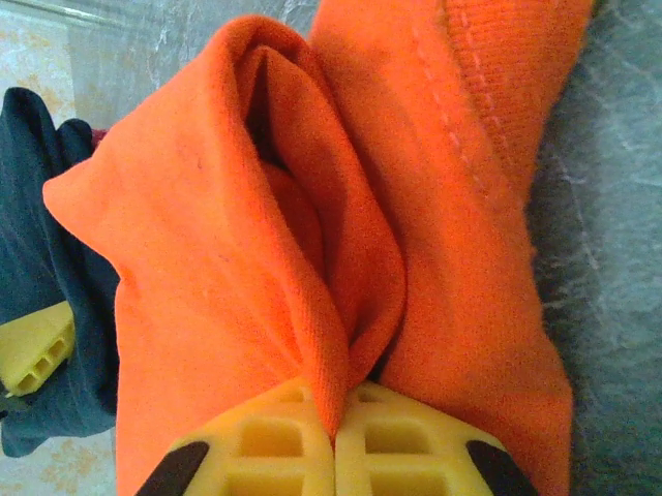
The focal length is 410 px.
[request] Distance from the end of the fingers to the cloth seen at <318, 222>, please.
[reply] 4.2 cm
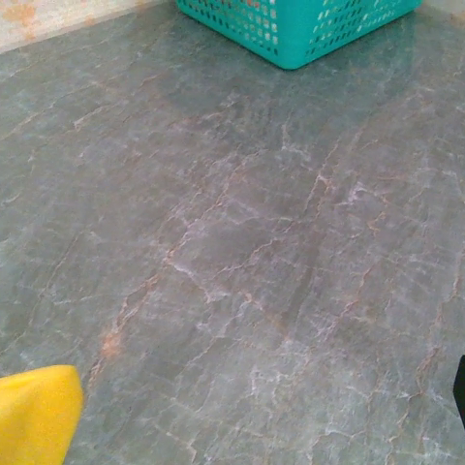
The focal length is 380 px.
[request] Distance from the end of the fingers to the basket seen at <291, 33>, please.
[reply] 35.2 cm
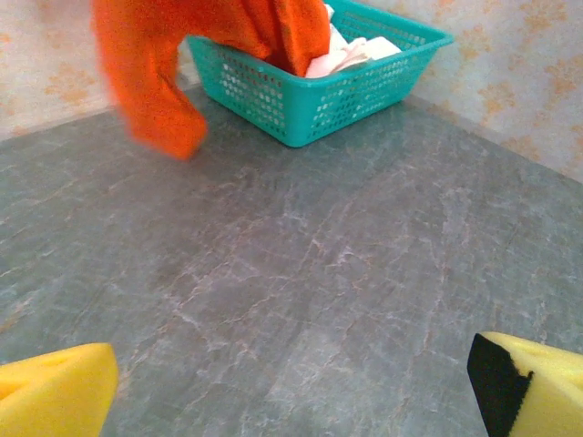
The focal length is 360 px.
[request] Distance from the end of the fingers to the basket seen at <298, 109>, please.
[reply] 34.6 cm
